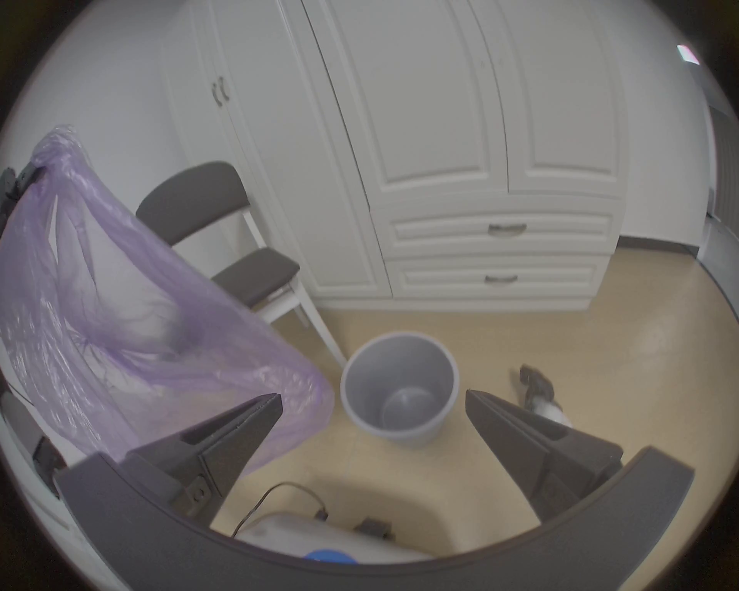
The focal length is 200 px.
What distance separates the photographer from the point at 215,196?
50.5 centimetres

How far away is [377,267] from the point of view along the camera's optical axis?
0.727 m

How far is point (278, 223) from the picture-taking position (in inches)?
28.49

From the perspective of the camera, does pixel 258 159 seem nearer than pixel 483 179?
No

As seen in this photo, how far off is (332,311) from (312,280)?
0.189 meters

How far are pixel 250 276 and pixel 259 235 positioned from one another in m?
0.301

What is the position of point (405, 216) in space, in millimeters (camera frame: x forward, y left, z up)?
(564, -109, 235)

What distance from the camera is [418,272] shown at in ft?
2.252

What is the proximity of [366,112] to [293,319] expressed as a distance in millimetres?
941

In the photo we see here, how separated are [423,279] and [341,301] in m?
0.399

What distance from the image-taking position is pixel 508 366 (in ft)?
1.689

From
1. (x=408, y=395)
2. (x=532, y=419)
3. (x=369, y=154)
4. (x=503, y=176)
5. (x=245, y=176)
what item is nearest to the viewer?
(x=532, y=419)

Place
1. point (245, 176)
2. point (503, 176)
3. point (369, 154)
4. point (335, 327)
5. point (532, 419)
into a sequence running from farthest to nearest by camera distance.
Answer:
1. point (335, 327)
2. point (245, 176)
3. point (369, 154)
4. point (503, 176)
5. point (532, 419)

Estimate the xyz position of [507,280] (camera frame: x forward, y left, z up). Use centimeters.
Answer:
(58.3, -46.1, 5.2)

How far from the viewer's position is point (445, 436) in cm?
43.0

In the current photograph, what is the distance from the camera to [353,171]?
1.698 feet

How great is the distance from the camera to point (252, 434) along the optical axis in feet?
0.202

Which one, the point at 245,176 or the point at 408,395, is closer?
the point at 408,395

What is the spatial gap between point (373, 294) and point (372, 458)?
58.2cm

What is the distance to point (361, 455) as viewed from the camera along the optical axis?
44.5 centimetres

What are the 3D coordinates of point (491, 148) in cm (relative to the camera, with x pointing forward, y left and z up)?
(37.2, -30.1, 36.1)

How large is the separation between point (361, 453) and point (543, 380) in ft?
1.649

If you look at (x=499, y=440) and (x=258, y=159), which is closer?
(x=499, y=440)
